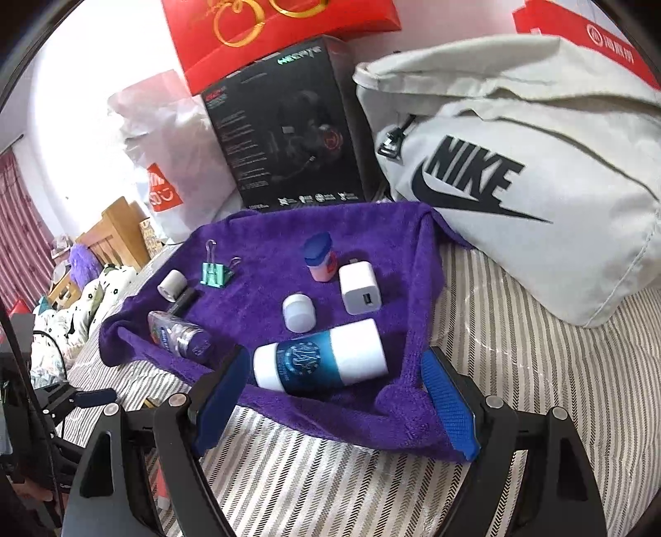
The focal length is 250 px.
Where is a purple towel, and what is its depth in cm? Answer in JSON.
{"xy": [388, 412], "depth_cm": 10.1}
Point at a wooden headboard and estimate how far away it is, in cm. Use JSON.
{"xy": [127, 247], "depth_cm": 67.8}
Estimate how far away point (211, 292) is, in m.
0.27
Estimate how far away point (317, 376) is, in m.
0.13
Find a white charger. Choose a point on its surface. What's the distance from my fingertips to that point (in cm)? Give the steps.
Where the fingertips would meet: pixel (338, 350), depth ≈ 12.9 cm
White charger: pixel (361, 295), depth ≈ 17.9 cm
Ahead = object depth − fingertip depth = 17.9 − 12.9 = 5.0 cm
Right of the fingertips ≈ 1.7 cm
Down from the fingertips ≈ -2.6 cm
Total distance = √(ahead² + right² + down²) = √(5.0² + 1.7² + (-2.6)²) = 5.9 cm
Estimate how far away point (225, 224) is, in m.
0.32
